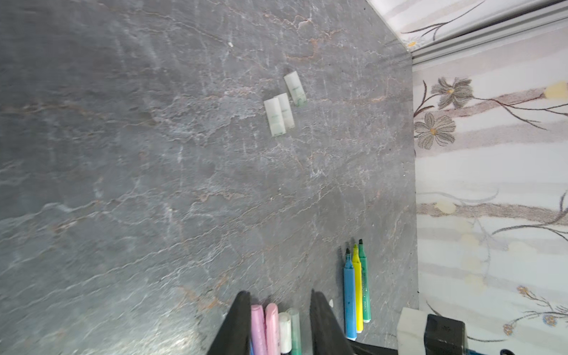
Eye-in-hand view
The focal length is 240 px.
Can you tell me whether the spot at (382, 181) or the spot at (50, 237) is closer to the camera?
Answer: Looks like the spot at (50, 237).
Can you tell me whether the spot at (104, 64) or the spot at (420, 335) is closer to the camera?
Answer: Looks like the spot at (104, 64).
Can you tell me whether the spot at (229, 231) or the spot at (34, 77) is closer to the camera?
Answer: Looks like the spot at (34, 77).
Depth estimate for the spot at (95, 310), please.
Answer: The spot at (95, 310) sits about 5.8 inches away.
If I drew a straight line from the spot at (95, 310) to the spot at (34, 77), how long would it be?
Answer: Around 5.1 inches, point to point.
What's the length of the vector from the spot at (382, 181) to the spot at (229, 231)?
Answer: I'd say 14.2 inches.
dist the spot at (104, 64) to the spot at (420, 335)?
Answer: About 11.2 inches apart.
